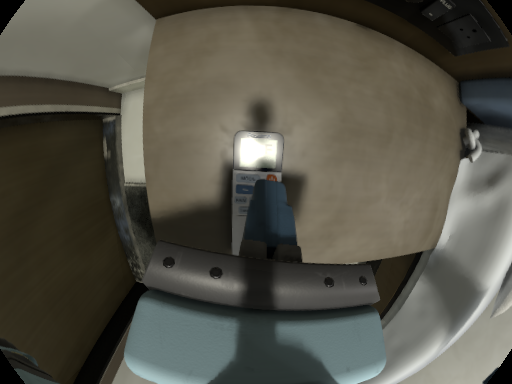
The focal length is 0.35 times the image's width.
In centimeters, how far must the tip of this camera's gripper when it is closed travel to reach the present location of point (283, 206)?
3.2

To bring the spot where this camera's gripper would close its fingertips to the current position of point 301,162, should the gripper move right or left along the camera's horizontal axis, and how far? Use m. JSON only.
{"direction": "right", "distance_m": 0.047}

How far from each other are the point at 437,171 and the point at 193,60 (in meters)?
0.42

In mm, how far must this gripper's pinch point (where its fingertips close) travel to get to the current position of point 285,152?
93

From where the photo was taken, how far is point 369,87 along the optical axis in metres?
0.17

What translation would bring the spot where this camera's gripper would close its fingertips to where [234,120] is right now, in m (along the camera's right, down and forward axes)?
(-0.031, -0.087, 0.062)

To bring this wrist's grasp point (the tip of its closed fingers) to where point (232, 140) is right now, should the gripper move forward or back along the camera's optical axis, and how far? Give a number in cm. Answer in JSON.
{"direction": "forward", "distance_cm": 6.9}

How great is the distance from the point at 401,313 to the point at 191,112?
688 millimetres

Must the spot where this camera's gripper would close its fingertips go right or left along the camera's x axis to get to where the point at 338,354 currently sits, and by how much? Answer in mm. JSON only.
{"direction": "right", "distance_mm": 20}

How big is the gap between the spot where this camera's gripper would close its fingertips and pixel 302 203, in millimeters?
105

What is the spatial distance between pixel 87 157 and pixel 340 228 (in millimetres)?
798

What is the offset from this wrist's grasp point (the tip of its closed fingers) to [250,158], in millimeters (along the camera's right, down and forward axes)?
(-12, -41, 55)

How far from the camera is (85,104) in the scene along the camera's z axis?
330 millimetres

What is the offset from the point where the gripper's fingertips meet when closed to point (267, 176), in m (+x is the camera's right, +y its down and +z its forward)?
(0.005, -0.023, 0.059)

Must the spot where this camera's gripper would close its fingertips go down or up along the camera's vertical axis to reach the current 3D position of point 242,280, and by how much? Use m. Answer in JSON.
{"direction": "down", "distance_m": 0.024}

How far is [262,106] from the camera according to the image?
0.19m

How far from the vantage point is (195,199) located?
0.22 m

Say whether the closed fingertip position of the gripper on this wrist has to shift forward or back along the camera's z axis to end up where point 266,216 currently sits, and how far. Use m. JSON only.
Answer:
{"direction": "back", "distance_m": 0.038}

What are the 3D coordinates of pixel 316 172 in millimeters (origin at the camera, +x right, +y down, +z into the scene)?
(73, -24, 210)

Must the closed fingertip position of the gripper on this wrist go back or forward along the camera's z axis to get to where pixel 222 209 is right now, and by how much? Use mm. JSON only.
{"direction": "forward", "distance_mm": 95}
